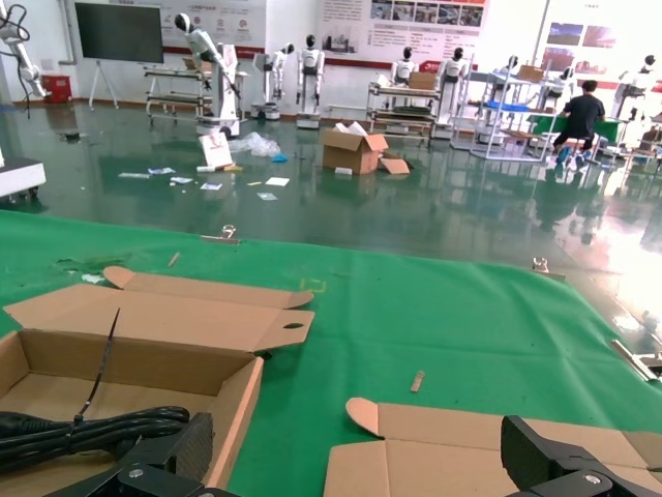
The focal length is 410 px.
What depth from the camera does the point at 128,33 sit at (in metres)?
5.622

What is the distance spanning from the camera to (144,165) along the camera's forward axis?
3.898 meters

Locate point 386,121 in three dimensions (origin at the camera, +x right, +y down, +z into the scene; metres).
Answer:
(0.741, -1.808, 5.655)

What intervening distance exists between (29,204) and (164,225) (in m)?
1.037

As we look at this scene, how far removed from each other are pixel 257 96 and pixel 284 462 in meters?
6.230

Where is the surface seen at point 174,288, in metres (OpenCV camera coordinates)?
(-0.231, 0.054, 0.587)

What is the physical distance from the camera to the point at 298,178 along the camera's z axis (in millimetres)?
3972

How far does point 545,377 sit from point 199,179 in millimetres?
3624

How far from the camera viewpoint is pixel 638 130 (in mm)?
4955

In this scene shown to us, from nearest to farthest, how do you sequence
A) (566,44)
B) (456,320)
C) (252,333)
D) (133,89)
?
(252,333) < (456,320) < (566,44) < (133,89)

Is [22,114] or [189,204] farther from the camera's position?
[22,114]

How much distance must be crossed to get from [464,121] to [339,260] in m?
5.326

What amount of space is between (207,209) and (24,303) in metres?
2.749

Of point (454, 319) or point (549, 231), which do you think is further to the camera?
point (549, 231)

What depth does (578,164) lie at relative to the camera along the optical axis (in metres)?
5.115

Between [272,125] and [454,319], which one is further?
[272,125]

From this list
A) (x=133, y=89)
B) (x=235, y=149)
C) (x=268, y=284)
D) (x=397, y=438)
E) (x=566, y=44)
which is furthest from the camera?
(x=133, y=89)

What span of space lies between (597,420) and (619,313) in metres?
2.245

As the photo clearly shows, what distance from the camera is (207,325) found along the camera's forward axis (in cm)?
45.3

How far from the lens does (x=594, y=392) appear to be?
1.452 feet

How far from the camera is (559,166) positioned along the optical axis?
5039 mm

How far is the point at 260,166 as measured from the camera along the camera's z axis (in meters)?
4.197

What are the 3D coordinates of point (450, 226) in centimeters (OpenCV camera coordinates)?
(93.6, -19.9, 323.9)
